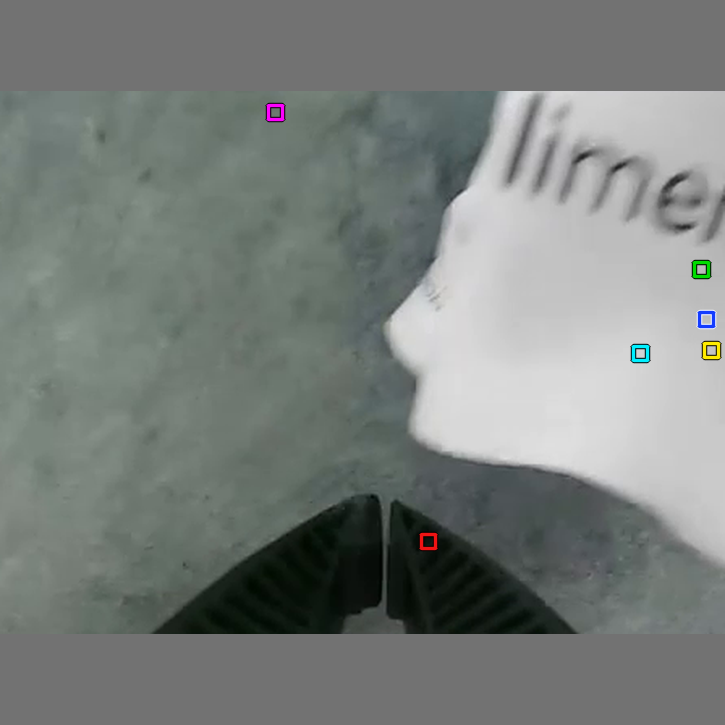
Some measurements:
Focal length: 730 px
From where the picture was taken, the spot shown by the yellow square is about 0.159m away.
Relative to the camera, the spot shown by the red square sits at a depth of 0.121m.
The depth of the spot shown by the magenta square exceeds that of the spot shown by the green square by 0.053m.
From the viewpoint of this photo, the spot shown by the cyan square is 0.162m away.
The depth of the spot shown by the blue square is 0.158m.
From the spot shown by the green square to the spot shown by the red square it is 0.087m.
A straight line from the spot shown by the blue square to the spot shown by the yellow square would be 0.007m long.
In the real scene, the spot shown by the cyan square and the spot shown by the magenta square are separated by 0.118m, point to point.
